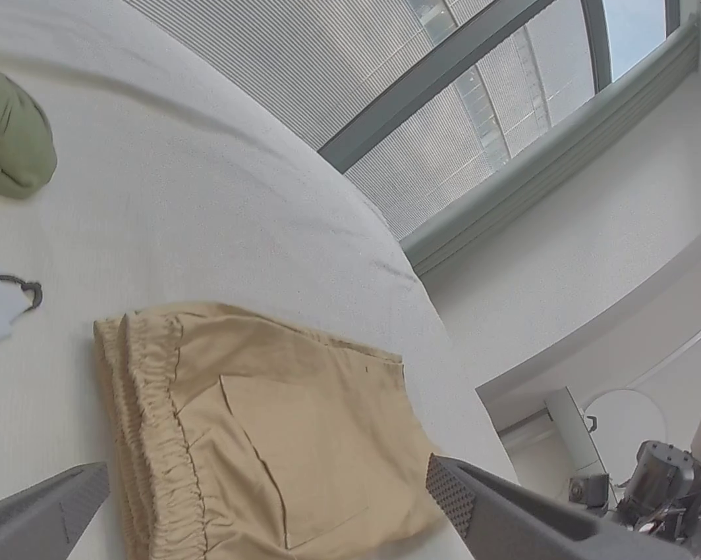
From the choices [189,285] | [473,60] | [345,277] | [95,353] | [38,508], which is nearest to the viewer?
[38,508]

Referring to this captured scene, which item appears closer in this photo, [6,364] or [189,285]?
[6,364]

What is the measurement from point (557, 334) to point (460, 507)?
7.010ft

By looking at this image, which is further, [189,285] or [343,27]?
[343,27]

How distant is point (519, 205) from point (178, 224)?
209.1cm

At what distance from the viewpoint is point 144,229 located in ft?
0.862

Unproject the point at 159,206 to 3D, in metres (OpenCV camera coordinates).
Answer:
(-0.186, -0.076, 0.299)

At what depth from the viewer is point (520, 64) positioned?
57.94 inches

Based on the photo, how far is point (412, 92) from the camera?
1.377m

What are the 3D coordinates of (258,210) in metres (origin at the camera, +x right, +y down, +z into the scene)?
(-0.134, -0.106, 0.492)

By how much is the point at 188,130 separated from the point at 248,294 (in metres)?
0.298

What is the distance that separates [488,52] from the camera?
1.302 meters

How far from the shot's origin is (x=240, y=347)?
23.1 centimetres

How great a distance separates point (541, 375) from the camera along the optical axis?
2.329 meters

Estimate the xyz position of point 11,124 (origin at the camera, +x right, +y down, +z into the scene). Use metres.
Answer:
(-0.223, -0.115, 0.147)

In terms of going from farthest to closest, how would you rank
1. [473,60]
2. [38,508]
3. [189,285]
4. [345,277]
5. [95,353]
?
[473,60], [345,277], [189,285], [95,353], [38,508]

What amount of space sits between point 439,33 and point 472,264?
1.328 meters

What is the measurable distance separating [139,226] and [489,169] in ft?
6.593

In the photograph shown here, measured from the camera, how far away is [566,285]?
6.205 ft

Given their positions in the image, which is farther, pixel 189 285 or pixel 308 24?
pixel 308 24

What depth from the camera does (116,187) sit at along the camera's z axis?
0.854 ft

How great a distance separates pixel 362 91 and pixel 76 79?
130.6 centimetres

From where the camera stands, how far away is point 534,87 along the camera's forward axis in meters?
1.608
